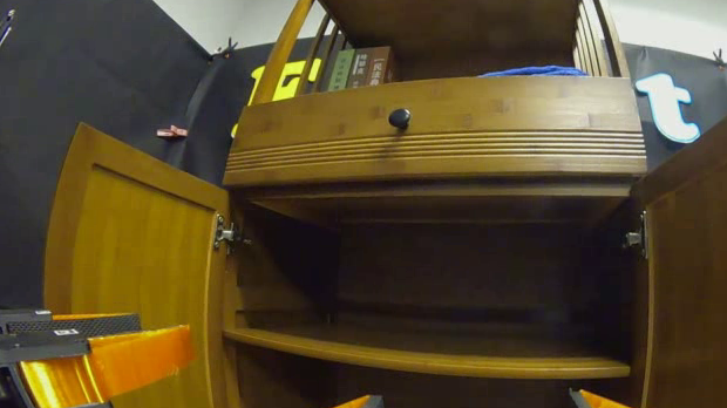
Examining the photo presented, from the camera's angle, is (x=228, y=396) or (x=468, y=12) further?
(x=468, y=12)

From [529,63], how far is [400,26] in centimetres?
34.2

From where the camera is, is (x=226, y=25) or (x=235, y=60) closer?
(x=235, y=60)

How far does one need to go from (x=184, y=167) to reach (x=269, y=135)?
2.550 ft

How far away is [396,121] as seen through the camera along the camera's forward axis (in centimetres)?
43.4

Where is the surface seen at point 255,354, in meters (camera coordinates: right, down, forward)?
(-0.187, 0.259, 0.541)

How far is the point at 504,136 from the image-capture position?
394 millimetres

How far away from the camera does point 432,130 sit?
1.418 feet

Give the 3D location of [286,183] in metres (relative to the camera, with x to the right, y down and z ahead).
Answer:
(-0.104, -0.031, 0.497)

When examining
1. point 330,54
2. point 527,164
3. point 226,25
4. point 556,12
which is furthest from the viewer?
point 226,25

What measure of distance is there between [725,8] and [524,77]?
7.153 ft

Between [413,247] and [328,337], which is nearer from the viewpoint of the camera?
[328,337]

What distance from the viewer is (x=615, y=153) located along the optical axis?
1.097 ft

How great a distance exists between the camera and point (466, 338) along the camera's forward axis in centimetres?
56.5

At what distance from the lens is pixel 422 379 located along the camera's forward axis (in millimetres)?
703

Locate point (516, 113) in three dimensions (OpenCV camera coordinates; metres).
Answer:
(0.171, -0.123, 0.397)

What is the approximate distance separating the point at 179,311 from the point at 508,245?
59.6 centimetres

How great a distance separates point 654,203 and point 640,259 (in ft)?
0.231

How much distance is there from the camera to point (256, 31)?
1.870 meters

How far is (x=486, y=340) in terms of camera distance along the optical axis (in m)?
0.536

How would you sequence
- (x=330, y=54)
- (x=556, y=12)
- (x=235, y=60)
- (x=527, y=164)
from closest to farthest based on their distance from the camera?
1. (x=527, y=164)
2. (x=556, y=12)
3. (x=330, y=54)
4. (x=235, y=60)

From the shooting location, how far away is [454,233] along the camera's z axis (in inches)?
29.28

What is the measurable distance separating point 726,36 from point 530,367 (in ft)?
6.940
